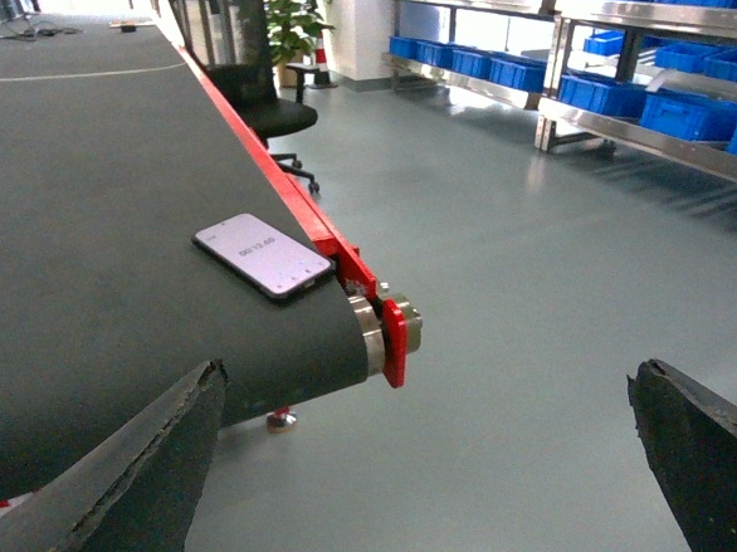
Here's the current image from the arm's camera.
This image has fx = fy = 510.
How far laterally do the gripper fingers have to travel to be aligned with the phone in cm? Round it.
left: 12

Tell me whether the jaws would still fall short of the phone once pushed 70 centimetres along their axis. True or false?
False

